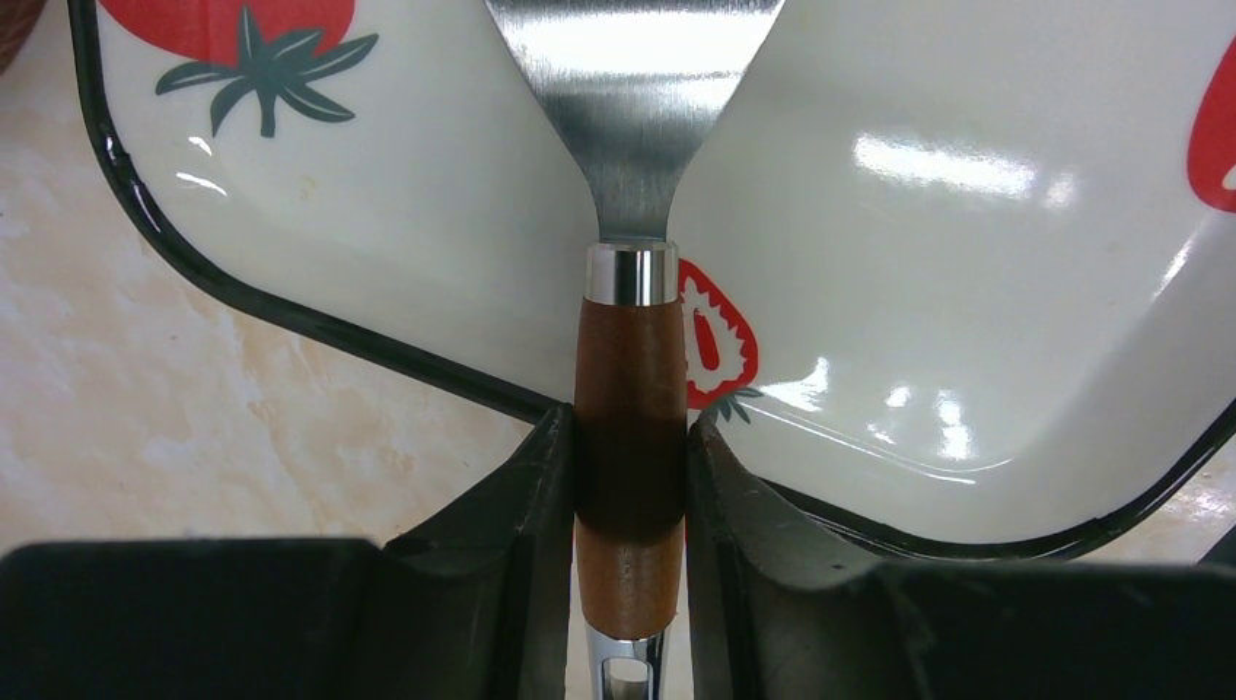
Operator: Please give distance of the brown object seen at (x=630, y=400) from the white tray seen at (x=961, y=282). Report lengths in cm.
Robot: Close to 7.9cm.
